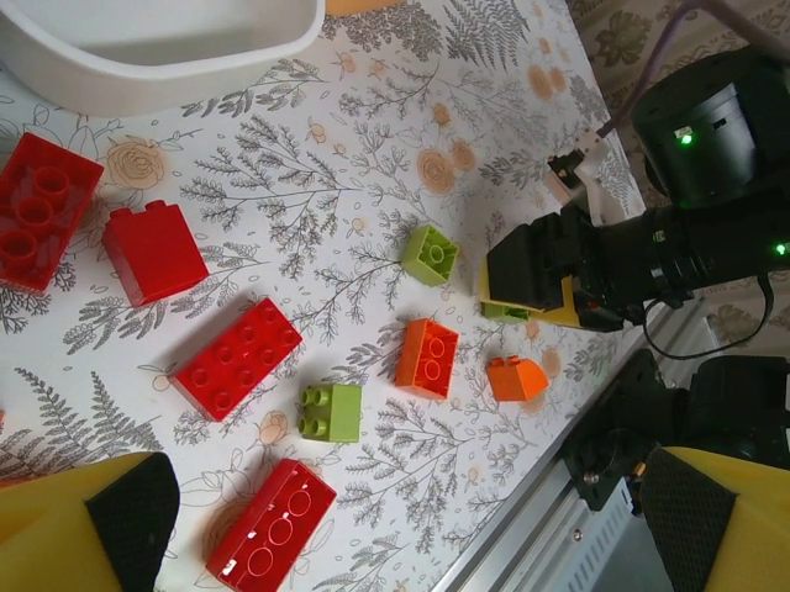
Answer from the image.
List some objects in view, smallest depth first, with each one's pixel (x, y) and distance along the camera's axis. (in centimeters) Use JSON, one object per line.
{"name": "red toy brick", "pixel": [46, 189], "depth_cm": 20.9}
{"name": "red toy brick", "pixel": [154, 254], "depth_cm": 22.1}
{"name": "red toy brick", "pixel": [257, 554], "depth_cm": 23.3}
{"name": "red toy brick", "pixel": [221, 375], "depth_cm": 24.1}
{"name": "white plastic bin", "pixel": [109, 58], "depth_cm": 24.9}
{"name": "green toy brick", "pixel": [331, 412], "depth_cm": 26.1}
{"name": "orange toy brick", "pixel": [425, 366], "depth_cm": 31.9}
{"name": "green toy brick", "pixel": [428, 257], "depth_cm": 34.3}
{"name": "orange toy brick", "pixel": [512, 379], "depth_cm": 36.8}

